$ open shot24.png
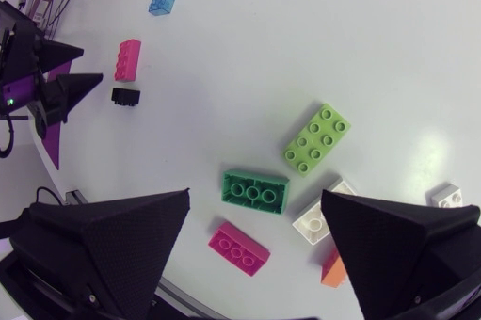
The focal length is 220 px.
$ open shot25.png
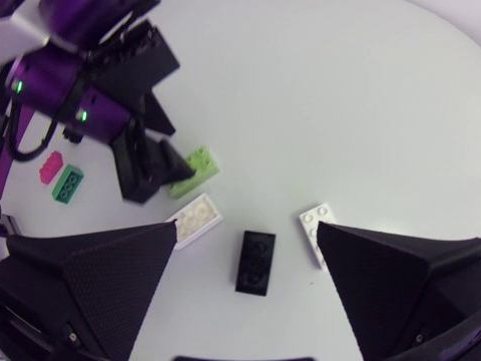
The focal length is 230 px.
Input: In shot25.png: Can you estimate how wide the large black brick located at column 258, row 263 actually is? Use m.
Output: Roughly 0.030 m.
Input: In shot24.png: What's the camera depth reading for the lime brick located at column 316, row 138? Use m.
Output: Roughly 0.181 m.
